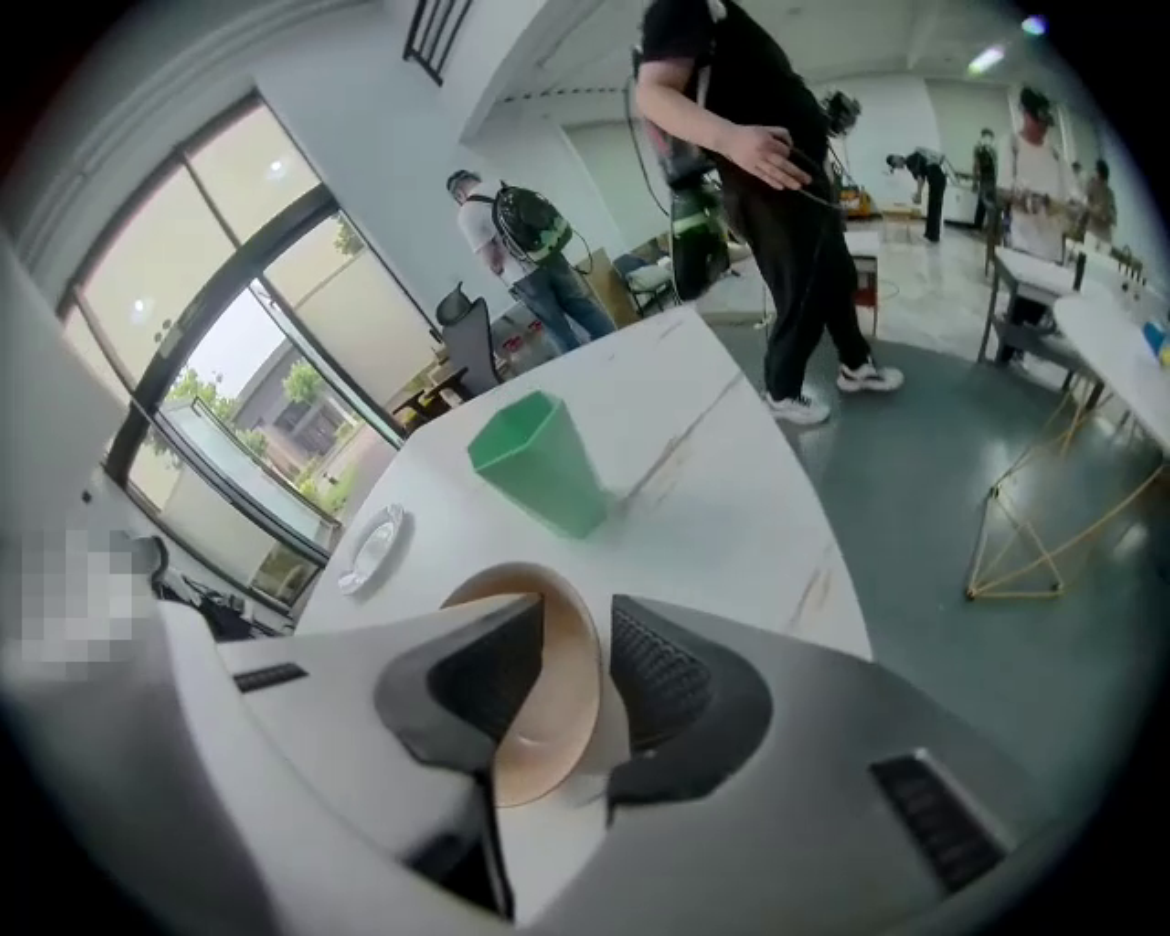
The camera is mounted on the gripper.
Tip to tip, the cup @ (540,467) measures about 10.7 cm.
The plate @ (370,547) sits 35.5 cm from the camera.
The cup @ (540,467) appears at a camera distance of 14.6 cm.
